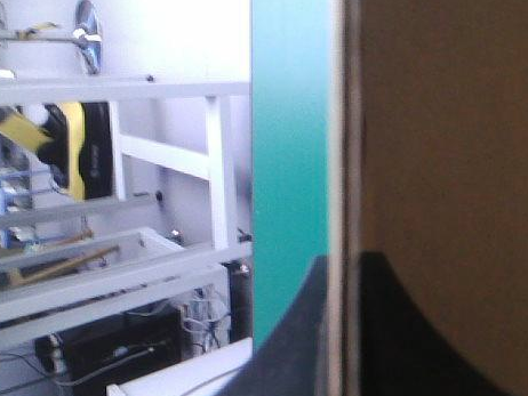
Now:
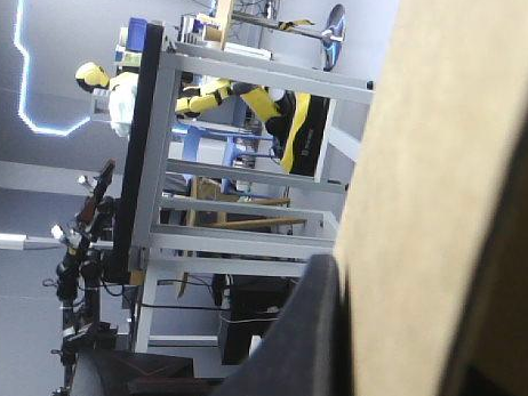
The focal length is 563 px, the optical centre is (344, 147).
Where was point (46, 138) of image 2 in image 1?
out of view
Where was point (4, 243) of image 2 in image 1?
out of view
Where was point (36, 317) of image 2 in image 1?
out of view
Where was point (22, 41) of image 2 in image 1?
out of view
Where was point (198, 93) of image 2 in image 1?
out of view
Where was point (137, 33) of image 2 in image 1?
out of view
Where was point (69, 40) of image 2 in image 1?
out of view
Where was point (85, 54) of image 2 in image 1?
out of view
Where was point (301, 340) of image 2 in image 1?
on the gripper
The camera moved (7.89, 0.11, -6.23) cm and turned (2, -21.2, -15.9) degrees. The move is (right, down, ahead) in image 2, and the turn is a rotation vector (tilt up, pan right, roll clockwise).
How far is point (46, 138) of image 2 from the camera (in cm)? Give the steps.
Match in image 1: out of view, so can't triangulate
Depth by eye ≈ 604.0 cm
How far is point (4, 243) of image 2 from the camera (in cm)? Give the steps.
Match in image 1: out of view, so can't triangulate
Depth by eye ≈ 218.2 cm
